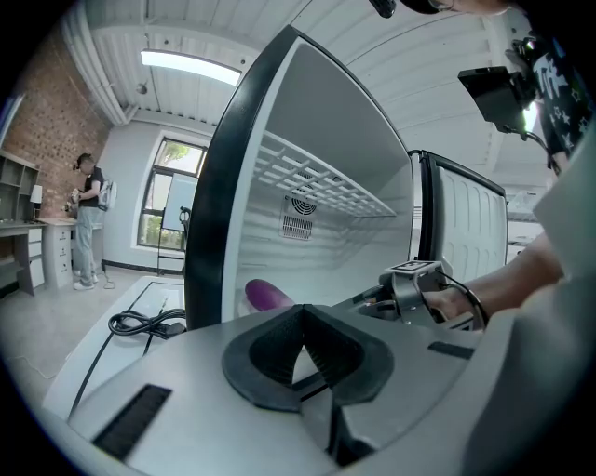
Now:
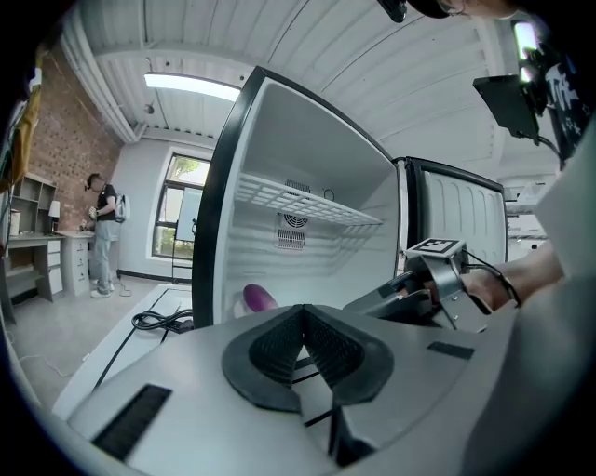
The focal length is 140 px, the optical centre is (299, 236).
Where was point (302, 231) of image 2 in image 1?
[309, 219]
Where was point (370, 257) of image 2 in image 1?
[380, 250]
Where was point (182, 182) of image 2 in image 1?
[172, 168]
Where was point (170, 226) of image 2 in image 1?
[157, 214]
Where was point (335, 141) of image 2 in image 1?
[358, 122]
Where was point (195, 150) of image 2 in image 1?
[186, 135]
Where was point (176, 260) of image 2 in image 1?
[162, 250]
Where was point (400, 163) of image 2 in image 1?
[415, 156]
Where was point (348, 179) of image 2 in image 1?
[360, 168]
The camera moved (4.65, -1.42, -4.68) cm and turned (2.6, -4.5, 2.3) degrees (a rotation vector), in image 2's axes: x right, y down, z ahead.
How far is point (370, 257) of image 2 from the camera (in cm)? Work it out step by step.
Match in image 1: (380, 250)
Lens distortion: too large to triangulate
Estimated depth ≈ 37.8 cm
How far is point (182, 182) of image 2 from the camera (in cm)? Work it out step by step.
Match in image 1: (172, 168)
Lens distortion: too large to triangulate
Estimated depth ≈ 244.7 cm
